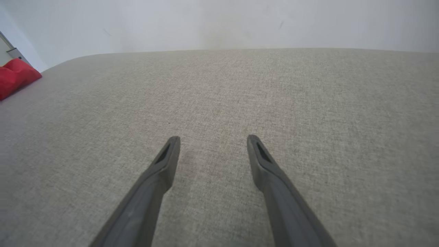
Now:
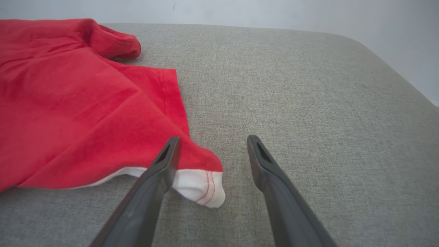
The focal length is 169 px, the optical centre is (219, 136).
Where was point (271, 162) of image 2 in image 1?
on the gripper
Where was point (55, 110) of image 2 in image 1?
out of view
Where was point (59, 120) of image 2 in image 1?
out of view
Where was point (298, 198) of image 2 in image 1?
on the gripper
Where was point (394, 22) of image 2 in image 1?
out of view
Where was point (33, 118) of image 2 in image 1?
out of view
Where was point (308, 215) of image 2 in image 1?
on the gripper
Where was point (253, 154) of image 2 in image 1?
on the gripper
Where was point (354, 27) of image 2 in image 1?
out of view
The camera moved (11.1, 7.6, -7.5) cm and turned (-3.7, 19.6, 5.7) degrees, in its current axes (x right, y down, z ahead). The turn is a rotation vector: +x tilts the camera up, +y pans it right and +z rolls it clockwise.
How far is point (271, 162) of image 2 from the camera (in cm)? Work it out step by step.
In image 1: it moves with the camera, so can't triangulate
Depth by eye ≈ 8.8 cm
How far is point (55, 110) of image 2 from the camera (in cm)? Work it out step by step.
In image 1: out of view, so can't triangulate
Depth by eye ≈ 12.7 cm
